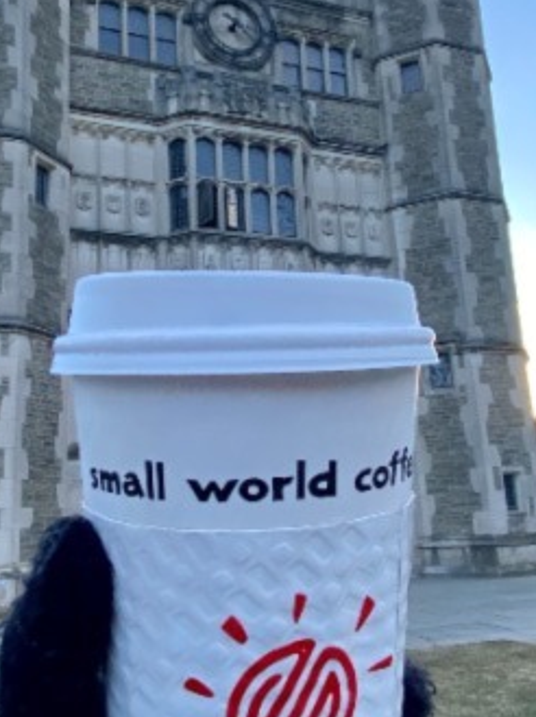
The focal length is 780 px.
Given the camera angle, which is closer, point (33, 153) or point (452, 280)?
point (33, 153)

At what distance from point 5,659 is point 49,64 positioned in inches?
653

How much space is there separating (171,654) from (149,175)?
56.8ft

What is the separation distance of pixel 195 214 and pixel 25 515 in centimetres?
737

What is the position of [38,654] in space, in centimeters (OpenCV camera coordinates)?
(-30, 38, 102)

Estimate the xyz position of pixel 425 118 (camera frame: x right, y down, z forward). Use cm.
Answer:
(395, -607, 1970)

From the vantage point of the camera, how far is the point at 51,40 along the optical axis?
1591 cm

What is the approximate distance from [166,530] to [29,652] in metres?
0.27

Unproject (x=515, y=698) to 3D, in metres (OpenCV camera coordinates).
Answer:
(1.93, 2.66, 6.33)

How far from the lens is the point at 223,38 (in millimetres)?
19183

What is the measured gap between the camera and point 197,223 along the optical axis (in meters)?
17.1

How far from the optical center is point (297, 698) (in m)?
0.95

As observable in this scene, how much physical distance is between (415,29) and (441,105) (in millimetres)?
2337

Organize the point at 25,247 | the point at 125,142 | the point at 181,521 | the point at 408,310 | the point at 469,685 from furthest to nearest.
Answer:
the point at 125,142 → the point at 25,247 → the point at 469,685 → the point at 408,310 → the point at 181,521

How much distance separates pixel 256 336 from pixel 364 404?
0.17 m

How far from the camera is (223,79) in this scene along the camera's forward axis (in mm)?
18444

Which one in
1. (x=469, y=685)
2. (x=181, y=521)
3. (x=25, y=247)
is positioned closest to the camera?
(x=181, y=521)

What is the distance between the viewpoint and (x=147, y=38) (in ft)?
59.9

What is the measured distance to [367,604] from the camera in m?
1.00

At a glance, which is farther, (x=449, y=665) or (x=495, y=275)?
(x=495, y=275)

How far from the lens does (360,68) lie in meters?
20.8

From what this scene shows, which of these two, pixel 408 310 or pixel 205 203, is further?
pixel 205 203

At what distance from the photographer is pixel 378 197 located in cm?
1994
